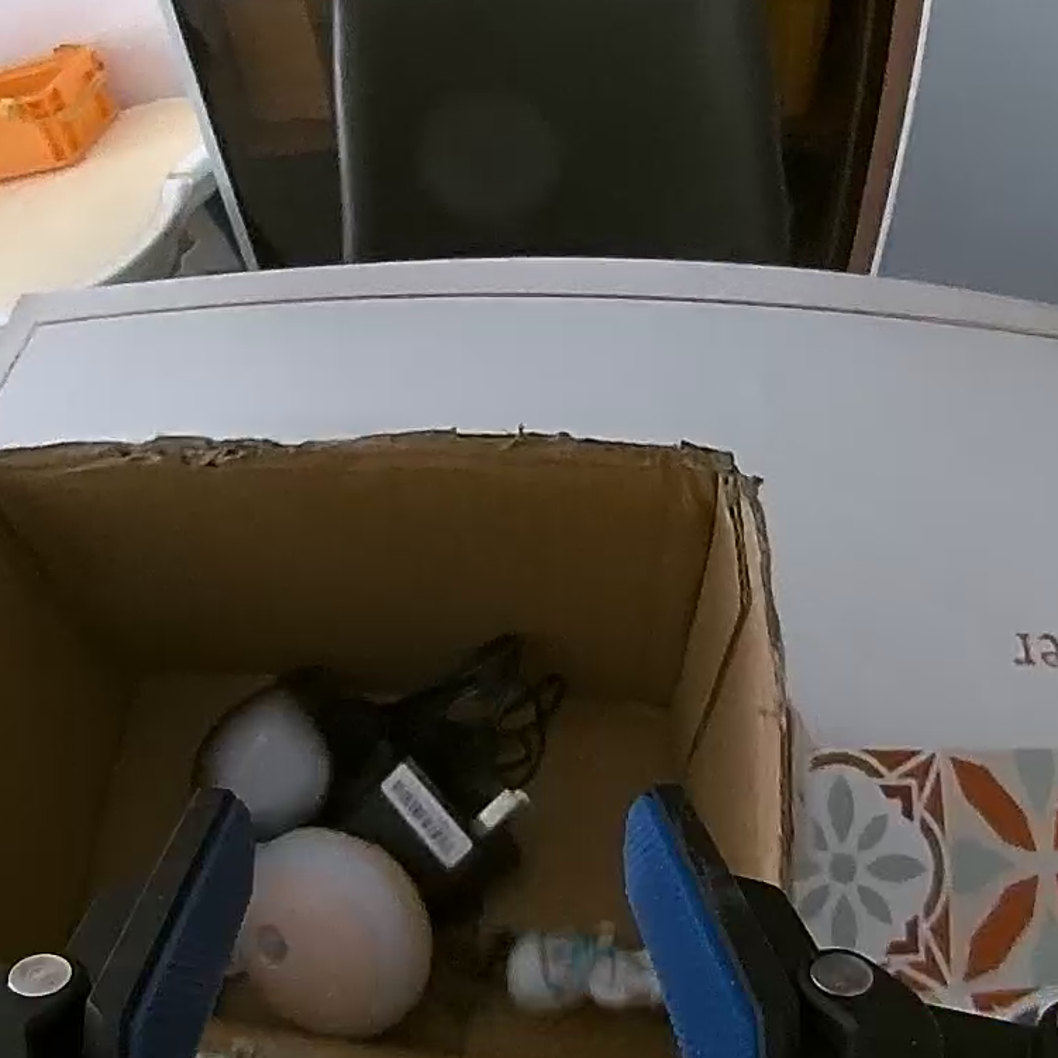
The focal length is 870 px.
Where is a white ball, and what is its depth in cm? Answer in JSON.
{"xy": [272, 752], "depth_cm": 29.2}
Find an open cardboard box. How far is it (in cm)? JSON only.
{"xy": [343, 548], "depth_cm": 25.2}
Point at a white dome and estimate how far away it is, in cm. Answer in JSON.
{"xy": [350, 943], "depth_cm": 24.5}
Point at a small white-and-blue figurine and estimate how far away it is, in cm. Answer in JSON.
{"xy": [575, 971], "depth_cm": 24.7}
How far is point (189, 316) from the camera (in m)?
0.51
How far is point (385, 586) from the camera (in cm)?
26.6
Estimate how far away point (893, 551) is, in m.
0.35
